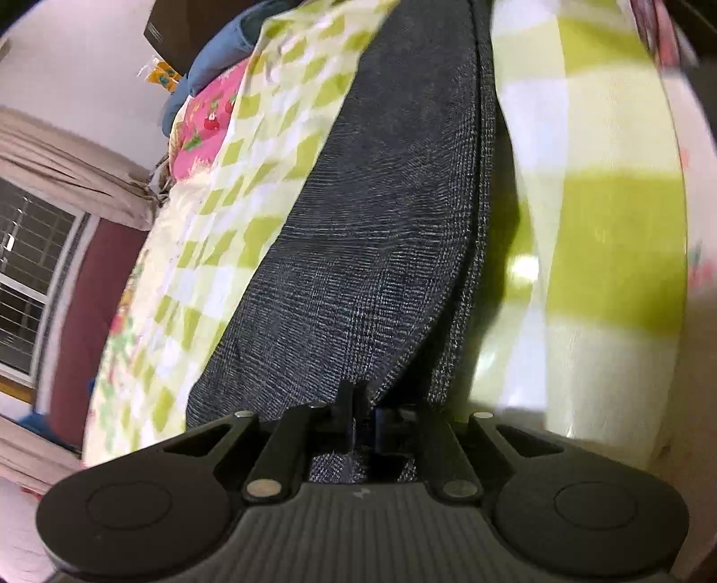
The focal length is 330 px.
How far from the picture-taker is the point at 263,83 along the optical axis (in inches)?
20.97

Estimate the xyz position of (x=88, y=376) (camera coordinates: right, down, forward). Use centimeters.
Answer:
(-169.8, 41.1, 153.4)

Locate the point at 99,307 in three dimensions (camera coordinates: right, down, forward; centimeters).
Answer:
(-159.8, -1.9, 158.2)

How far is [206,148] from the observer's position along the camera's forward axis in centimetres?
66.4

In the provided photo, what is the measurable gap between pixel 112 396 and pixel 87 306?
4.649 ft

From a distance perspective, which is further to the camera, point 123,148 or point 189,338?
point 123,148

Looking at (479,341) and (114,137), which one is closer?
(479,341)

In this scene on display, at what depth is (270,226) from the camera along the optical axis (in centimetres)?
29.4

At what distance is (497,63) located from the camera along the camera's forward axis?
137 mm

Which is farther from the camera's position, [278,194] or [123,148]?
[123,148]

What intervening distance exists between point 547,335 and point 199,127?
2.953 ft

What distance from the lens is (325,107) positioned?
1.100 feet

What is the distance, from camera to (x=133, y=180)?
163.8 centimetres

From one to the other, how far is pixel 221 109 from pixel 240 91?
87 millimetres

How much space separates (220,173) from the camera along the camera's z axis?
577 mm

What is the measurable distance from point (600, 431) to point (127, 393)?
27.08 inches

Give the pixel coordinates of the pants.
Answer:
[381, 232]

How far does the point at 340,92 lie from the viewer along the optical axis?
326 millimetres
